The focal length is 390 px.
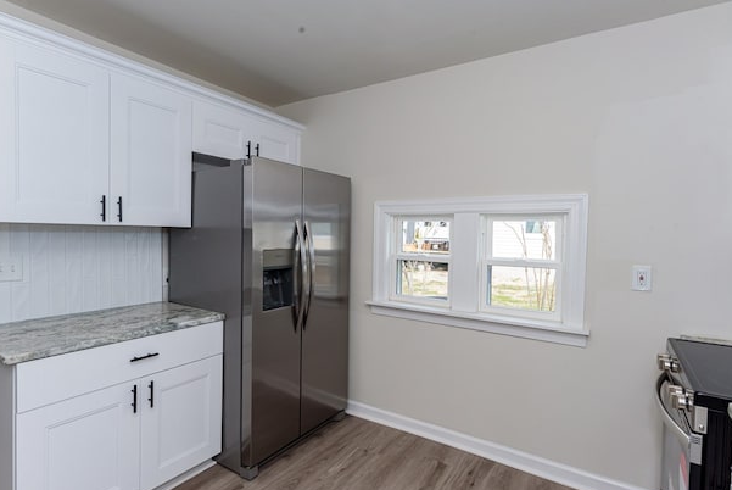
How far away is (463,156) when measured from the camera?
8.36 ft

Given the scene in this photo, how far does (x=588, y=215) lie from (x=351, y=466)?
1982mm

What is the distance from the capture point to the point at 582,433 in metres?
2.20

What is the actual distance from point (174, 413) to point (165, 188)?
124 cm

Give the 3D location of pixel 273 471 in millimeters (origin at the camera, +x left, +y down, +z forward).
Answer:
(538, 1312, 2282)

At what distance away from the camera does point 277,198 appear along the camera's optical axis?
89.8 inches

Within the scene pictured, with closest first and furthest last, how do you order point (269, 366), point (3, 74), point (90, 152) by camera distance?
point (3, 74) → point (90, 152) → point (269, 366)

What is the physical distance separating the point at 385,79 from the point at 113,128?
1.76m

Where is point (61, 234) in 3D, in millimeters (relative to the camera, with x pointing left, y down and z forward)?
(1654, -57, 2090)

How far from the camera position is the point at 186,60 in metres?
2.50

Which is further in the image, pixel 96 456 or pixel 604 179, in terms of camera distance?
pixel 604 179

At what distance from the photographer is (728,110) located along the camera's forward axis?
1.86 meters

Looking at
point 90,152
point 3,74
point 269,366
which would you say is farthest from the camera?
point 269,366

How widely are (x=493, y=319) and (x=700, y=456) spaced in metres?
1.22

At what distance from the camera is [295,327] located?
97.2 inches

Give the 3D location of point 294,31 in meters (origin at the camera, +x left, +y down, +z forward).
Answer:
(0.40, -1.18, 2.13)

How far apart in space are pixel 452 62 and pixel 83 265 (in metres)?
2.54

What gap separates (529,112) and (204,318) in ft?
7.27

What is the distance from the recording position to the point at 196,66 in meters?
2.60

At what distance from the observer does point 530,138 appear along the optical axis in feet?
7.62

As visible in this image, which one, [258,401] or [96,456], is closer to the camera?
[96,456]

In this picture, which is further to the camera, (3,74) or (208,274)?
(208,274)

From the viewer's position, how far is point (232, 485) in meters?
2.14
